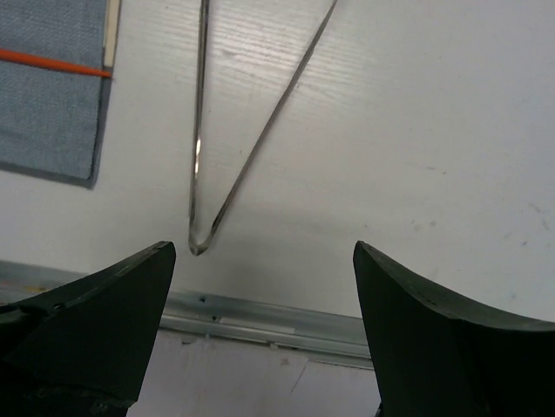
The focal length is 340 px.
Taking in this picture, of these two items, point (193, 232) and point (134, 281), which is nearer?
point (134, 281)

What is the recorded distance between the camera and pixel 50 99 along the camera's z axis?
0.266 m

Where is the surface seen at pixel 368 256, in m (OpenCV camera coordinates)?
(0.035, 0.019, 0.131)

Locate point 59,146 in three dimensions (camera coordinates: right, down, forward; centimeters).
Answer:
(-17.6, -5.0, 27.4)

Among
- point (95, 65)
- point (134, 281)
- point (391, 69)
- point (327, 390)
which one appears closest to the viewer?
point (134, 281)

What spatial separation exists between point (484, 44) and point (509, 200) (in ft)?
0.467

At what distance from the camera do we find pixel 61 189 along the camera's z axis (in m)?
0.285

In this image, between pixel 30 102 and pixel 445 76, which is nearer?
pixel 30 102

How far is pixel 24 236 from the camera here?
0.956ft

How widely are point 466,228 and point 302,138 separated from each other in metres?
0.180

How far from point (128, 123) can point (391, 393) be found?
10.48 inches

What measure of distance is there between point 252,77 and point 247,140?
0.165ft

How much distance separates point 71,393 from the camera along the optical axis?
0.254ft

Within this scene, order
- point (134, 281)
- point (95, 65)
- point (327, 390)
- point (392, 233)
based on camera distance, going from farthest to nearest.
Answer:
1. point (327, 390)
2. point (392, 233)
3. point (95, 65)
4. point (134, 281)

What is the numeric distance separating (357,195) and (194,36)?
0.620 feet

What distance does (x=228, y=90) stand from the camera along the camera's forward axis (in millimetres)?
279

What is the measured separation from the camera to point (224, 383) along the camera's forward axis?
334 mm

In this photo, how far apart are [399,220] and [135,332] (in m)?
0.262

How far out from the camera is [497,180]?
31.5 centimetres

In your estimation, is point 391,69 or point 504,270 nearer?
point 391,69

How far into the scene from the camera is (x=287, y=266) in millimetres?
318

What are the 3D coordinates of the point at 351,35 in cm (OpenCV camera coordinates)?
(6.0, -14.0, 27.7)

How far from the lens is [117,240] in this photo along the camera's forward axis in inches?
11.76
